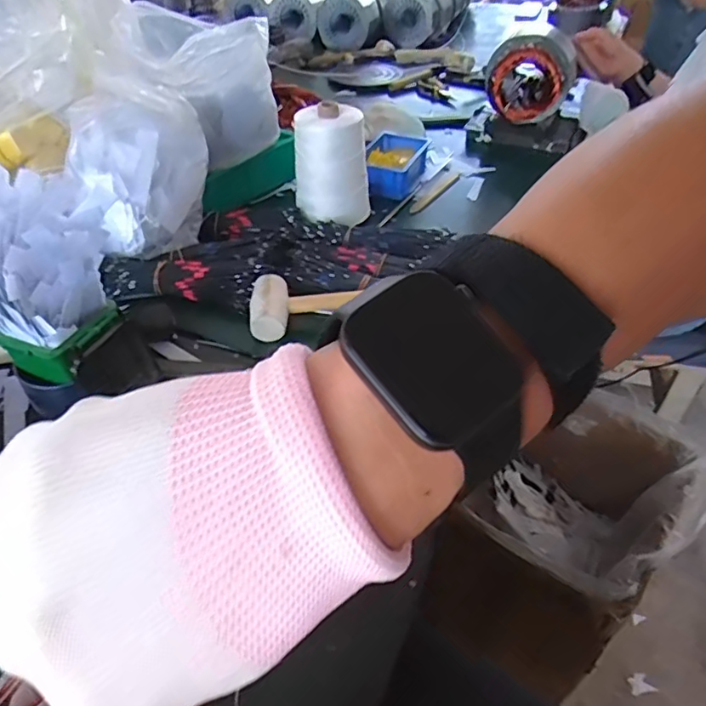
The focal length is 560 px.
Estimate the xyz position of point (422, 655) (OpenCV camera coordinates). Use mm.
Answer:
(92, 403, 745)

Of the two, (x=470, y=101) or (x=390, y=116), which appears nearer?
(x=390, y=116)

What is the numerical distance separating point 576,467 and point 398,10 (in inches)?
62.72

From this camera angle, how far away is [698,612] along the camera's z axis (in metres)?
1.19

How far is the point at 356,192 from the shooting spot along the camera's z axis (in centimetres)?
86.0

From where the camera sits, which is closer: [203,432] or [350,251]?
[203,432]

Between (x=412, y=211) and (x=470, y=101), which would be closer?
(x=412, y=211)

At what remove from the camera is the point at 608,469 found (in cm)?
103.9

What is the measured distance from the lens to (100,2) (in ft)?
3.22

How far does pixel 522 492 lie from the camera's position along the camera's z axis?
1.04 meters

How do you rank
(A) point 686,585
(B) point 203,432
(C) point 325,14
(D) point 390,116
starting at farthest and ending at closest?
(C) point 325,14 > (A) point 686,585 > (D) point 390,116 > (B) point 203,432

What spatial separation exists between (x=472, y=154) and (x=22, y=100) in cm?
79.8

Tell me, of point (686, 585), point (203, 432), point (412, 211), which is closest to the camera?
point (203, 432)

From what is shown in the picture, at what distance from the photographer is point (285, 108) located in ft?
4.21

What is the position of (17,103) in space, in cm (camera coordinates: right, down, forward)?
(-48.9, -36.4, 81.6)

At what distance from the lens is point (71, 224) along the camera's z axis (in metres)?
0.49

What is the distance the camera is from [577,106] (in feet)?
4.12

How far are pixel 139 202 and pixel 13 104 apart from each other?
0.29 m

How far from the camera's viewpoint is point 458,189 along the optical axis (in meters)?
0.99

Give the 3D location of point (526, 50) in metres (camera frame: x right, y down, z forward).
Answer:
(0.314, -0.549, 1.016)

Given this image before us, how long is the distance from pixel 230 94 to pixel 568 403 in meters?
0.77

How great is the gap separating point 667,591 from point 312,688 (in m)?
0.85
